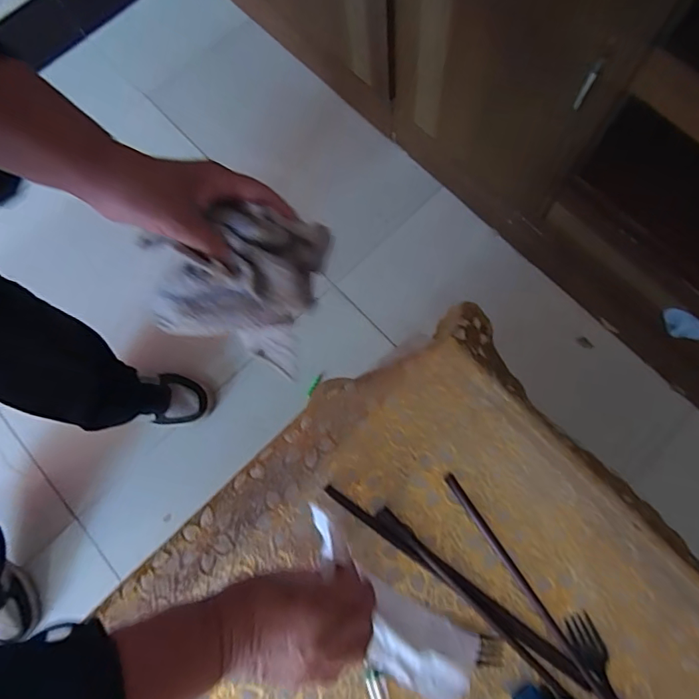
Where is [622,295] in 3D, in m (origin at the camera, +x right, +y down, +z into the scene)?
(0.437, -0.088, 0.747)

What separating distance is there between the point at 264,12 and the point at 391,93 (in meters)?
0.343

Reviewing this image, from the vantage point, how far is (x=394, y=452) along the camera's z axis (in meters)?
0.420

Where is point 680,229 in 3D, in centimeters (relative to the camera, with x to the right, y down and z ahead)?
(42.4, -15.5, 58.7)

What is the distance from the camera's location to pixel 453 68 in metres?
0.685

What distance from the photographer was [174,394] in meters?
0.849

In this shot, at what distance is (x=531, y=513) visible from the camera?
1.331ft

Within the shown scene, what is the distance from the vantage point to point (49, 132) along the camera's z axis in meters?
0.287

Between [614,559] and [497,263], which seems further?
[497,263]

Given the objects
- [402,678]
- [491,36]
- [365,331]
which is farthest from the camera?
[365,331]

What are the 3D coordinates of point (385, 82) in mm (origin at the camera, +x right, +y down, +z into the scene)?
(65, -471, 819)

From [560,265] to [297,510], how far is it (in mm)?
636

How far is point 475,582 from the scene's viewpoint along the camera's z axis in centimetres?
39.7

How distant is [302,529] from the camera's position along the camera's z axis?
0.415 m

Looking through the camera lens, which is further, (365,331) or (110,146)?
(365,331)

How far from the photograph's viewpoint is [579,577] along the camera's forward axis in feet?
1.287

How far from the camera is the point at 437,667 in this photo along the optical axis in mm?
369

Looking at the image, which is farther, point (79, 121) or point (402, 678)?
point (402, 678)

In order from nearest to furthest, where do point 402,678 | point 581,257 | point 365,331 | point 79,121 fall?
1. point 79,121
2. point 402,678
3. point 581,257
4. point 365,331

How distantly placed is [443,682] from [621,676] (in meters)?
0.136

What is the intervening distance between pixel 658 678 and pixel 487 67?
0.695 metres

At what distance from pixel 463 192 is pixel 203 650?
80.5cm

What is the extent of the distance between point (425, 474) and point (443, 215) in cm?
65.7
